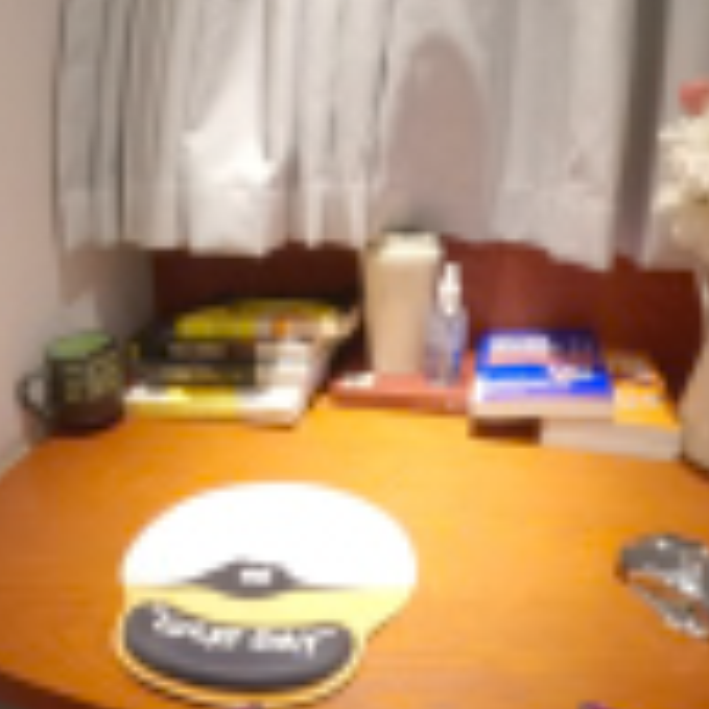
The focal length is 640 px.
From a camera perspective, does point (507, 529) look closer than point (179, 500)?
Yes

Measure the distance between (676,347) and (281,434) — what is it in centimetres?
52.3

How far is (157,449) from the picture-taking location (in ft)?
2.146

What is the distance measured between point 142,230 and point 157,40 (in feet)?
0.701

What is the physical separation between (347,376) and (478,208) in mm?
251

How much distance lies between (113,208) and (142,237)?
3.28 inches

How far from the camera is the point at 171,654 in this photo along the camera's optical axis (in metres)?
0.363

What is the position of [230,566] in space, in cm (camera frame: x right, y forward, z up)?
(-9.8, 46.8, -16.0)

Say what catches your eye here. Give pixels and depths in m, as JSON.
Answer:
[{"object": "white jug", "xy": [405, 310], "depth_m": 0.718}, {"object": "blue box", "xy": [537, 383], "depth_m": 0.654}, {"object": "wooden desk", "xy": [471, 690], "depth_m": 0.352}, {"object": "dark logo", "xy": [266, 581], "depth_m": 0.451}, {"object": "small grey computer mouse", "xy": [690, 581], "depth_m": 0.390}]

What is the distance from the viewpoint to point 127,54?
0.646 m

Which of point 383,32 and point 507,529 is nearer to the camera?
point 507,529

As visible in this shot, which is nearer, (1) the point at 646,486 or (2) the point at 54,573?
(2) the point at 54,573

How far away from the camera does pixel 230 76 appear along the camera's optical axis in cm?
60.6

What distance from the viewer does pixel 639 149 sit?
2.055 feet

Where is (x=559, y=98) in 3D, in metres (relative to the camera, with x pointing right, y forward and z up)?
(0.222, 0.664, 0.301)

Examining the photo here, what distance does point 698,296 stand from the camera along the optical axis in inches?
29.47

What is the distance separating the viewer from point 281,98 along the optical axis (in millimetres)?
597

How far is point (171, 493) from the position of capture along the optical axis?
0.574 m
